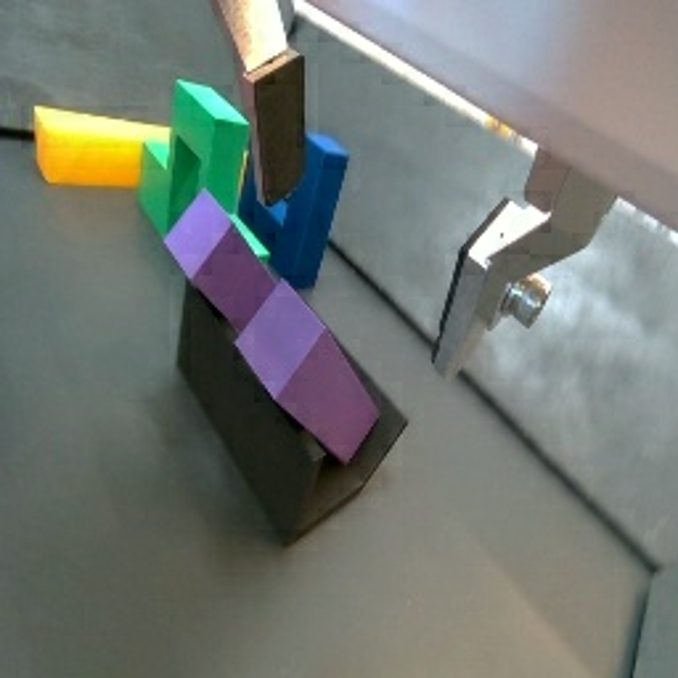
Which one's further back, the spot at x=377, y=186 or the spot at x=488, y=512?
The spot at x=377, y=186, it's more distant.
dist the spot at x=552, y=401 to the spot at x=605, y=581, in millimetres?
Roughly 113 mm.
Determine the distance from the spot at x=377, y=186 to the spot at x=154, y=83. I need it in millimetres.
I get 273 mm.
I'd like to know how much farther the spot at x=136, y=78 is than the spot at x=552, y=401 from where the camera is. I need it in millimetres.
108 mm.
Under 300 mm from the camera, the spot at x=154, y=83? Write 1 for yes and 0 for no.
0
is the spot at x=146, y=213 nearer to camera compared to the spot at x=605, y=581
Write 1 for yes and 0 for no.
0
